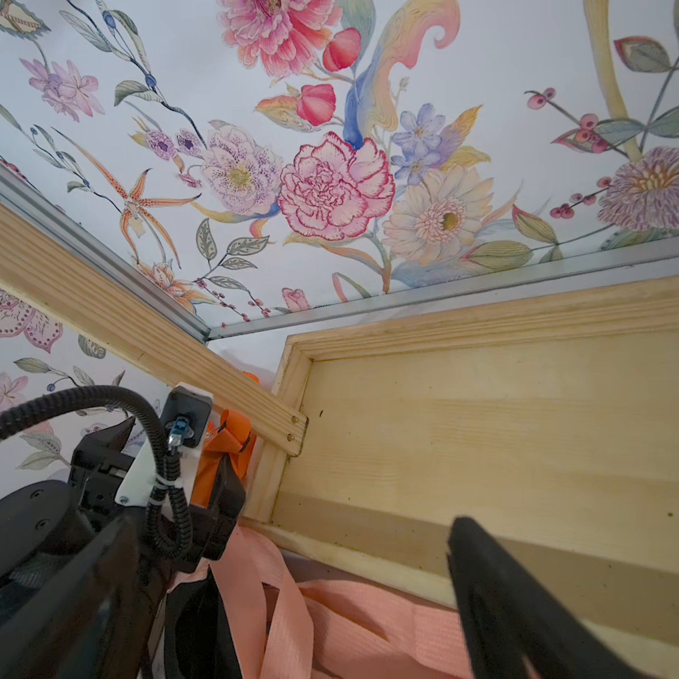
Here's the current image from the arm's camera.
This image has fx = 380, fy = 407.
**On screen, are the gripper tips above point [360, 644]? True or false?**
True.

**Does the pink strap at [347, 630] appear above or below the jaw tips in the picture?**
The pink strap at [347, 630] appears below the jaw tips in the picture.

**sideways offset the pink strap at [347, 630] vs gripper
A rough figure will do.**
It comes to 2 in right.

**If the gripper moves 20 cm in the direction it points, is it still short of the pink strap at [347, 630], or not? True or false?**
False

